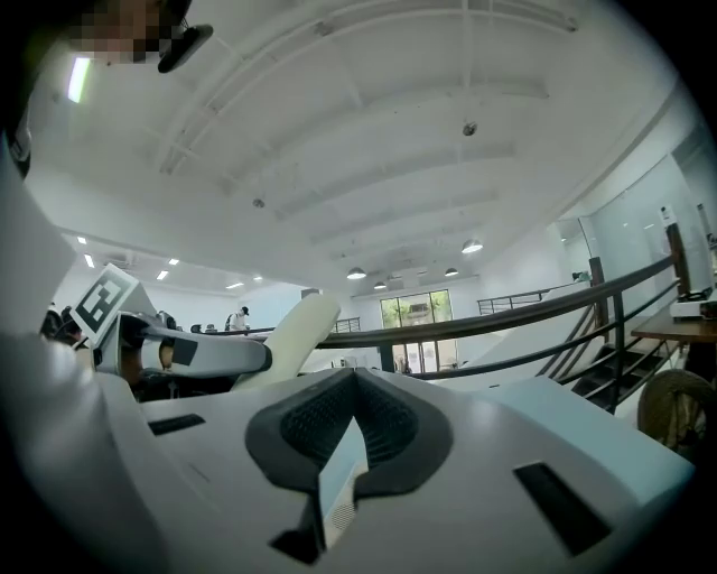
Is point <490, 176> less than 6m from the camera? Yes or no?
yes
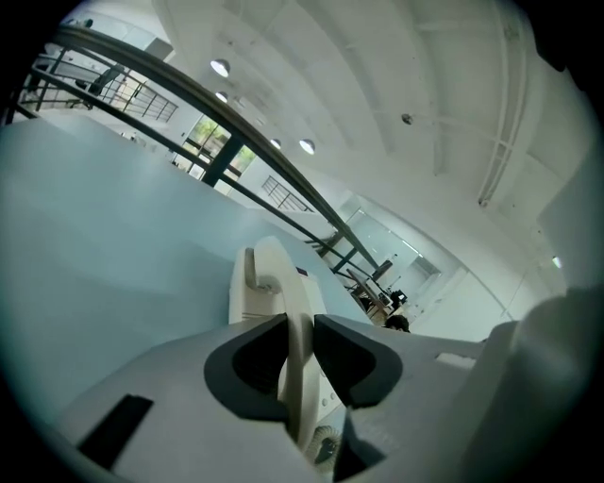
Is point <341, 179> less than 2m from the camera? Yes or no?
no
